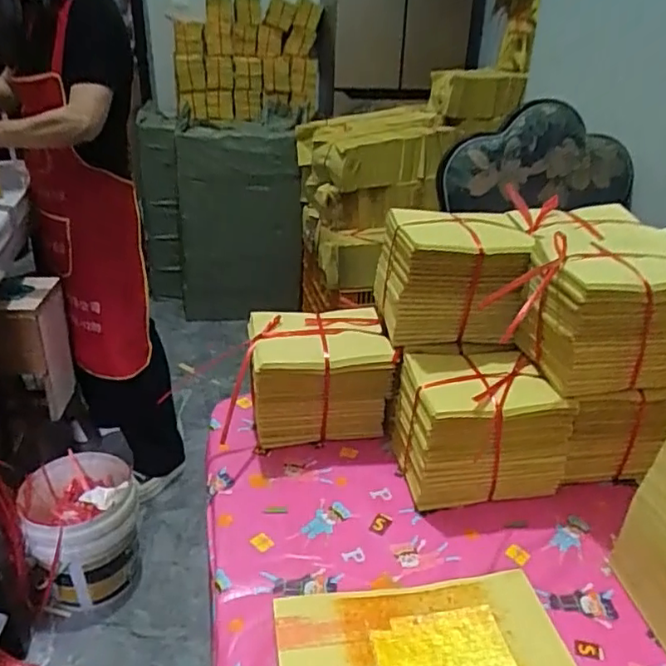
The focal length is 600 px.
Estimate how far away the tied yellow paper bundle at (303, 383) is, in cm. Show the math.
Edges: (250, 377), (393, 377)
True size ≈ 17.8 cm
Size in the image = 393 - 250 = 143 px
Distance = focal length · true size / size in the image = 600 · 17.8 / 143 = 74.7 cm
